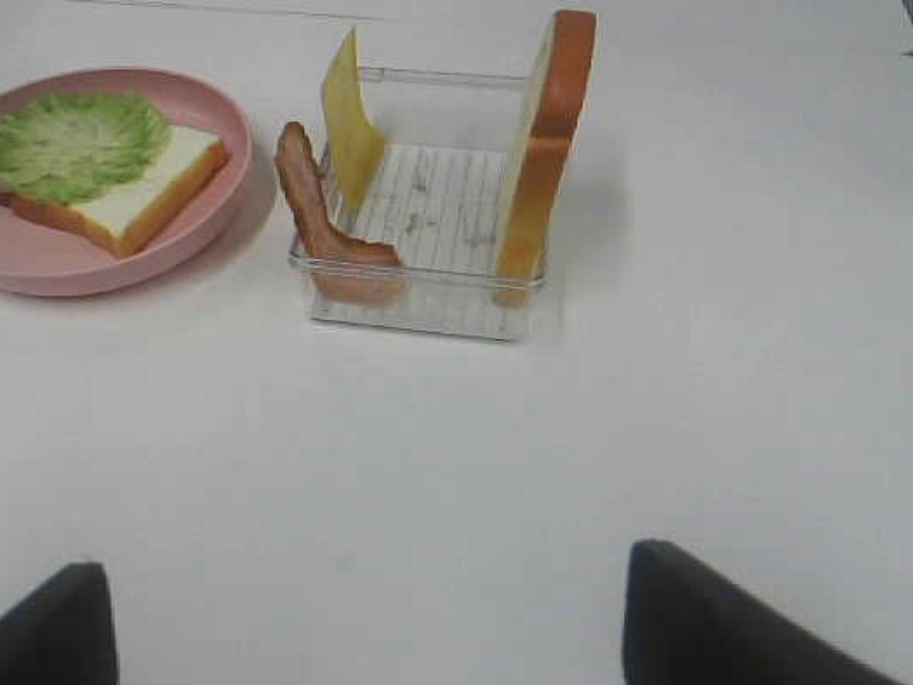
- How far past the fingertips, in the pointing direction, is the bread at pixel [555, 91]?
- Approximately 32.0cm.
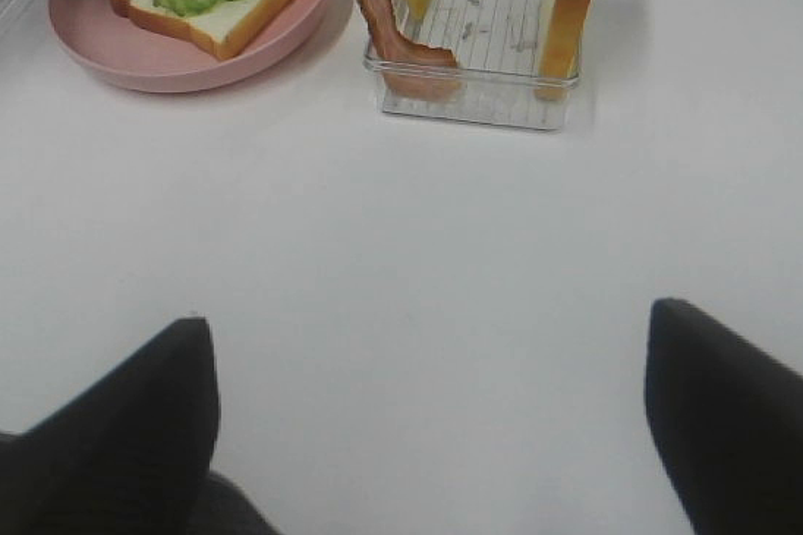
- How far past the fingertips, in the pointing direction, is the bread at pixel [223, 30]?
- Approximately 40.6cm.
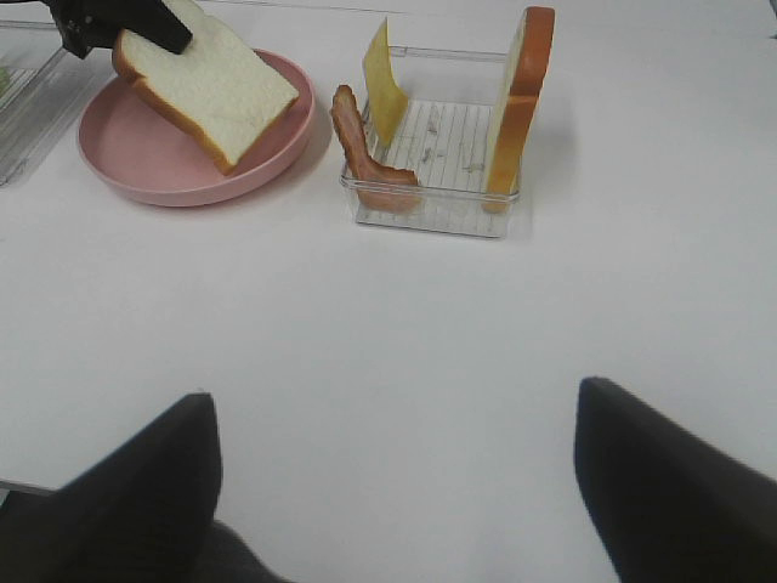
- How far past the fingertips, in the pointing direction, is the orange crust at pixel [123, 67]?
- Approximately 39.9cm.
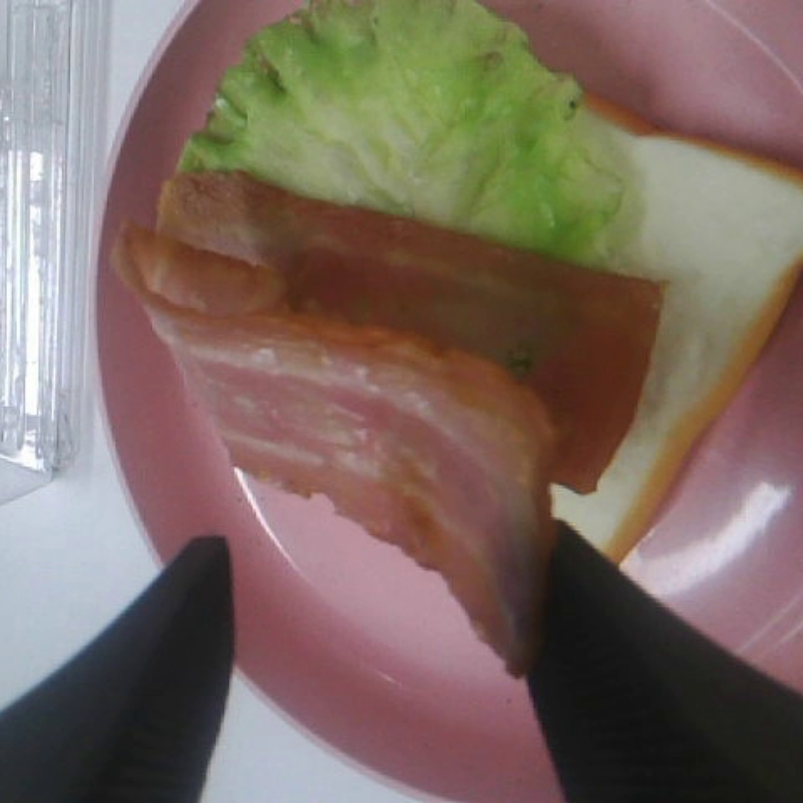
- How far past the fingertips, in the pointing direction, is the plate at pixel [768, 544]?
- Approximately 4.2cm.
